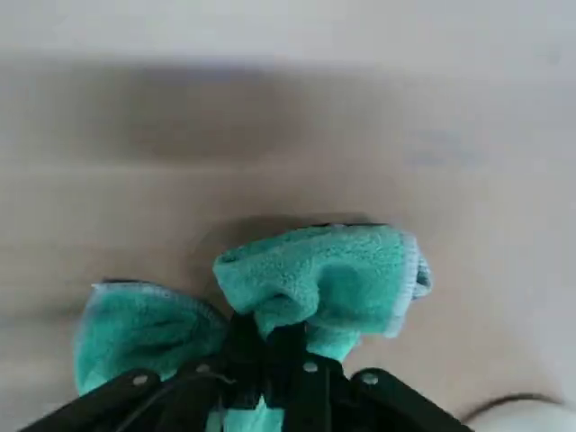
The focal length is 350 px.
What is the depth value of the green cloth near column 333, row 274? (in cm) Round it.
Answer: Around 14 centimeters.
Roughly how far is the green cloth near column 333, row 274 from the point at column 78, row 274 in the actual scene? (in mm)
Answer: About 104 millimeters.
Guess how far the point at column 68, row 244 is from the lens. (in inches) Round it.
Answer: Somewhere near 5 inches.
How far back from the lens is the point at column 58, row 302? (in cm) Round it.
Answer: 15 centimeters or so.
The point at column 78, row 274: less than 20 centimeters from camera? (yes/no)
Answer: Yes
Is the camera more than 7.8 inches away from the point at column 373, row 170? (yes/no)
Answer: No
